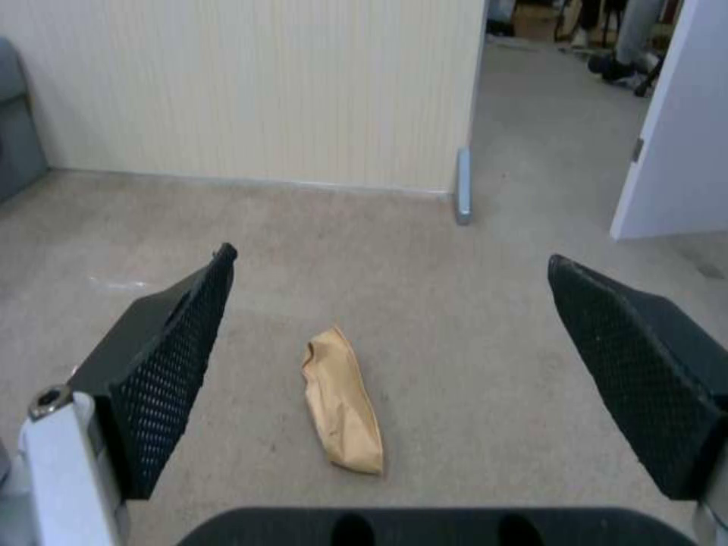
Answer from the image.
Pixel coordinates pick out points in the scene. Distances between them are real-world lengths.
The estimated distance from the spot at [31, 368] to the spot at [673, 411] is 81.3 centimetres.
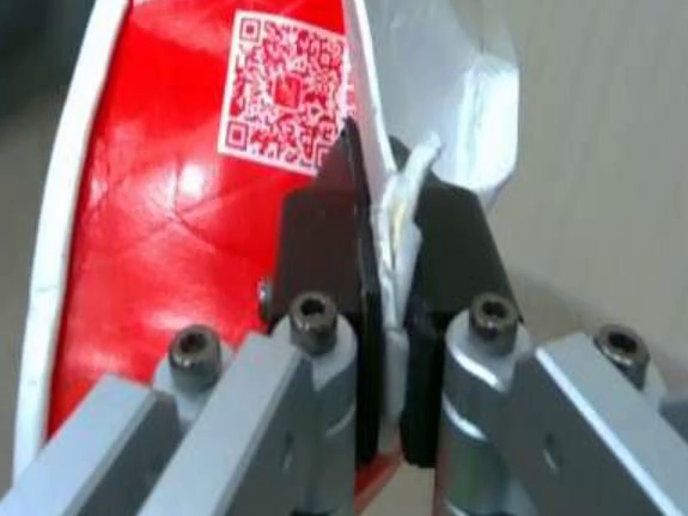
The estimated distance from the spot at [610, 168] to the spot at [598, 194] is 3.0 centimetres.
